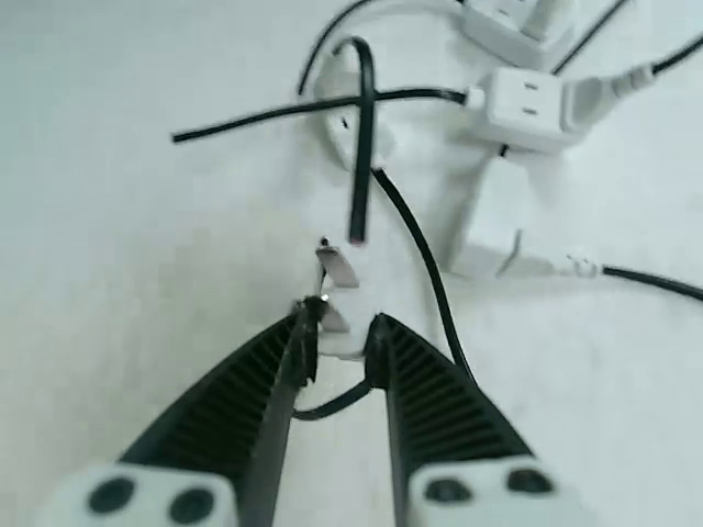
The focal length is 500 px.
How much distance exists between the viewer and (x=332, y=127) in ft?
0.834

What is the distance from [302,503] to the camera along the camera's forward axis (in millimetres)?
214

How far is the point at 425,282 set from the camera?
9.20 inches

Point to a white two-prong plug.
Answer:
(335,269)

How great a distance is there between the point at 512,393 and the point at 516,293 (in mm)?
43

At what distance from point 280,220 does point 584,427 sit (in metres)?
0.168

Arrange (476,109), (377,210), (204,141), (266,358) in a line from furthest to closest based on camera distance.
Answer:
(204,141)
(377,210)
(476,109)
(266,358)

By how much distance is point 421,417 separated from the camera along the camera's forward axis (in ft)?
0.308

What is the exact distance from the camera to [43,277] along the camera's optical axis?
11.06 inches

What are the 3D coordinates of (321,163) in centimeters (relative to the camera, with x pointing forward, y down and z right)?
(26.6, -5.0, -1.3)

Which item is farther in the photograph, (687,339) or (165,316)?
(165,316)

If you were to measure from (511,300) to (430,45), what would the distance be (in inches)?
5.87

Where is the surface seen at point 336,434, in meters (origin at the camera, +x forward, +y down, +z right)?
(0.220, 0.079, -0.004)

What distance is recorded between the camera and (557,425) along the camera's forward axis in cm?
20.4

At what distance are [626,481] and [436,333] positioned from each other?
0.091m

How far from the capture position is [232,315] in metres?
0.248

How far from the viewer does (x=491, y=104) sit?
8.61 inches

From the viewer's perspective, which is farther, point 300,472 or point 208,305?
point 208,305
